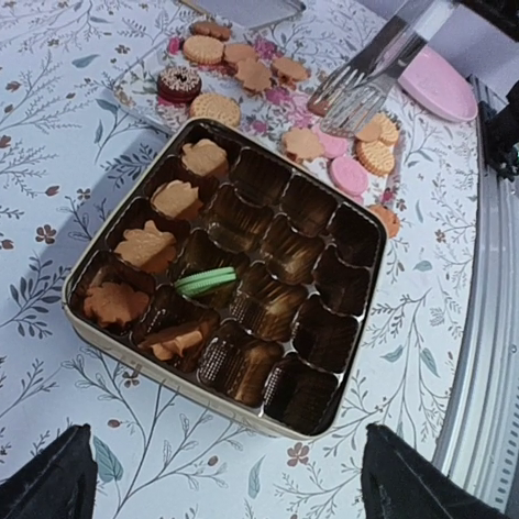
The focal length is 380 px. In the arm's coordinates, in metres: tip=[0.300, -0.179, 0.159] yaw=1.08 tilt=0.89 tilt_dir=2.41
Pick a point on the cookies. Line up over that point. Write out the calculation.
Cookies: at (217, 108)
Where the gripper would land: (165, 426)
Offset right in the picture ~ 0.029 m
Offset up in the picture ~ 0.276 m
Picture right, in the arm's axes = (cos(yaw), sin(yaw)) = (cos(1.08), sin(1.08)) = (0.471, 0.882)
Picture up, in the arm's axes = (-sin(yaw), cos(yaw)) = (-0.882, 0.471)
Move = offset right * picture right + offset up * picture up = 0.029 * (0.471, 0.882) + 0.276 * (-0.882, 0.471) = (-0.230, 0.156) m
New position = tip + move = (0.300, -0.179) + (-0.230, 0.156) = (0.070, -0.023) m
Distance to move = sqrt((-0.230)**2 + 0.156**2) = 0.278 m
Lined up before moving (within 0.02 m)? 0.278 >= 0.02, so no
